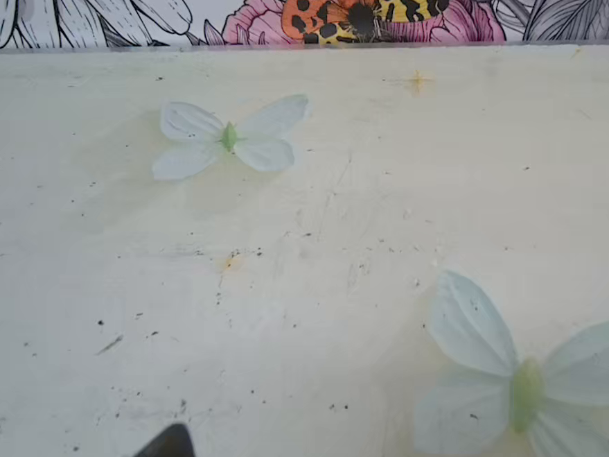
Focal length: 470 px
### depth from camera for pixel <204, 243>
(in cm) Format: JSON
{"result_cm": 27.9}

### What depth does the camera see pixel <72, 48> at? (in cm) Format: JSON
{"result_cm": 49.3}

### Camera distance of pixel <174, 10>? (in cm) Format: JSON
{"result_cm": 44.7}

### What distance separates pixel <242, 309> from the camera? (in cm) Format: JSON
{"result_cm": 24.7}

### Pixel <314, 372> vs pixel <597, 450>: how much deeper into the scene is the first? (in cm) Format: JSON
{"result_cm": 4.7}

